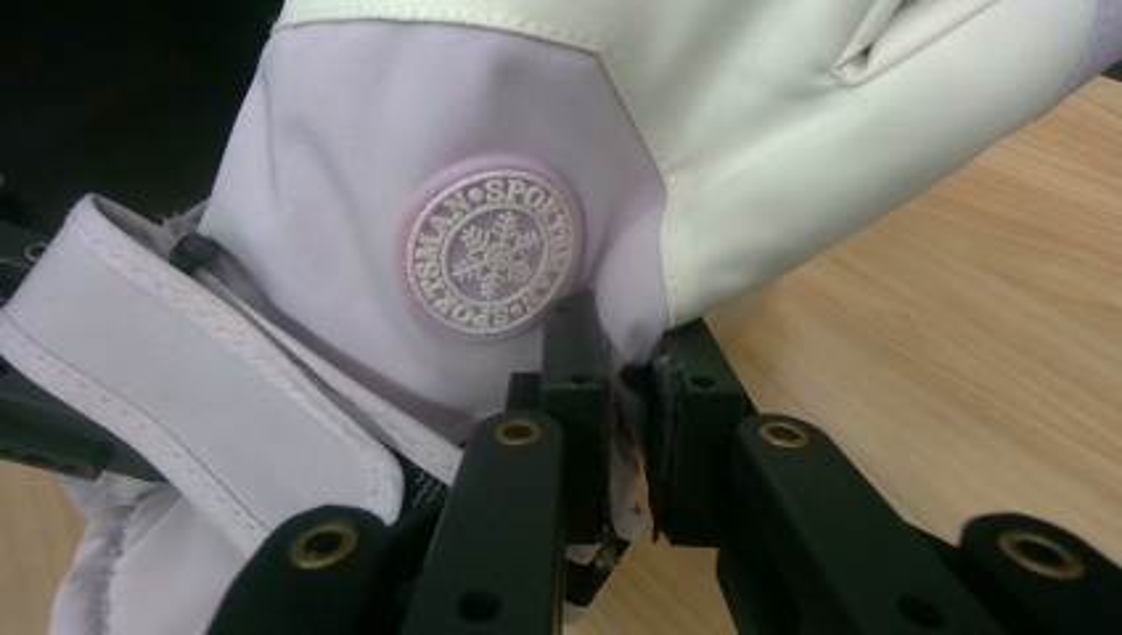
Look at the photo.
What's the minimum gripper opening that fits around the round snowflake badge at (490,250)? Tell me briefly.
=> Approximately 2.8 cm.
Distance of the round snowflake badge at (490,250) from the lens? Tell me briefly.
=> I'd say 8.8 cm.
